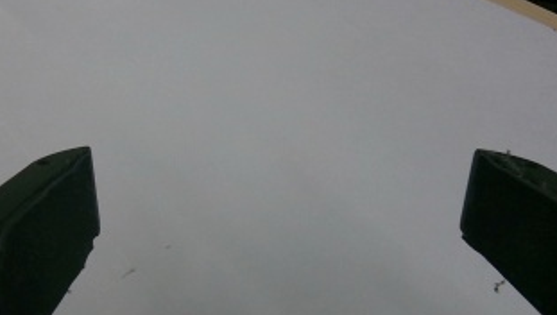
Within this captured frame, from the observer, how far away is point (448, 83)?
28.2 cm

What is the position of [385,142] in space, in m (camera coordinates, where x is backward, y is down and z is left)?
(-0.236, -0.009, -0.063)

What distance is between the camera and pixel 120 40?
24.9cm

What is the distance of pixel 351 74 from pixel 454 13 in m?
0.142

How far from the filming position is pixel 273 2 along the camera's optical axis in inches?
12.09

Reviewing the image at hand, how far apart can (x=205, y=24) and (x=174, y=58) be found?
0.045 metres

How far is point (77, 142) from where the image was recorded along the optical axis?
0.642 ft

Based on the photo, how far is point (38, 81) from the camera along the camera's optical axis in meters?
0.215

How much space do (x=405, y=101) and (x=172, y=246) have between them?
176 mm

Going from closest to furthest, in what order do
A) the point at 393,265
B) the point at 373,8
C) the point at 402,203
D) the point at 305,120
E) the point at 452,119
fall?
the point at 393,265
the point at 402,203
the point at 305,120
the point at 452,119
the point at 373,8

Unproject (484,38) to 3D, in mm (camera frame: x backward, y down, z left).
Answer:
(-325, -97, -167)

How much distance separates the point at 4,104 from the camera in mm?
201

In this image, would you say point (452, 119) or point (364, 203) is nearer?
point (364, 203)

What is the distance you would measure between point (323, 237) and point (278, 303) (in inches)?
1.54

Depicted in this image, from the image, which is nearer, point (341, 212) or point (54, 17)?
point (341, 212)

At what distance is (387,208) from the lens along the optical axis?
0.681 ft

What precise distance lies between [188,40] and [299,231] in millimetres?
154

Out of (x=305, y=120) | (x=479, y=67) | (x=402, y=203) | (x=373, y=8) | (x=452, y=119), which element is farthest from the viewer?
(x=373, y=8)

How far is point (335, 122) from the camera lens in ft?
0.780

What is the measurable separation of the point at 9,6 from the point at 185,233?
0.214 metres

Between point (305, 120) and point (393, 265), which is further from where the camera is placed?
point (305, 120)

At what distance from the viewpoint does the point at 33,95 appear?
20.8 cm

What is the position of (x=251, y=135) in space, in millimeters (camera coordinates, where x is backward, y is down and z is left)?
(-220, -13, 15)
